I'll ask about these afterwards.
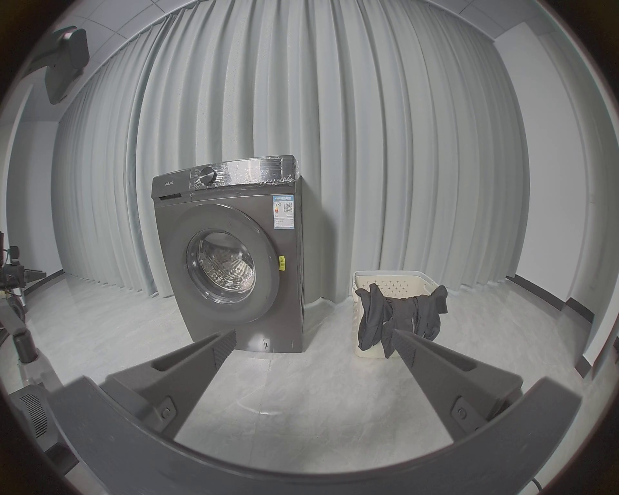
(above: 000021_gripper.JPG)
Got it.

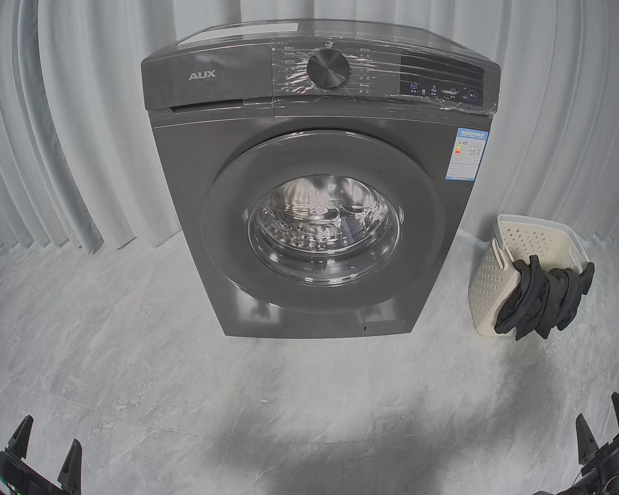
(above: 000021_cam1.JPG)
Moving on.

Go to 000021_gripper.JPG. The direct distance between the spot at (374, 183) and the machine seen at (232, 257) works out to 851mm.
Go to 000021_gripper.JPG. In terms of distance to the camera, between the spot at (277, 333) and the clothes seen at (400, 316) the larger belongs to the spot at (277, 333).
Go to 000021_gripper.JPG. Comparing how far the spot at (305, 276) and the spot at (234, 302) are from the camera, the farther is the spot at (305, 276).
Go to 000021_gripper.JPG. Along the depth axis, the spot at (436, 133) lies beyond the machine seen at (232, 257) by 119mm.
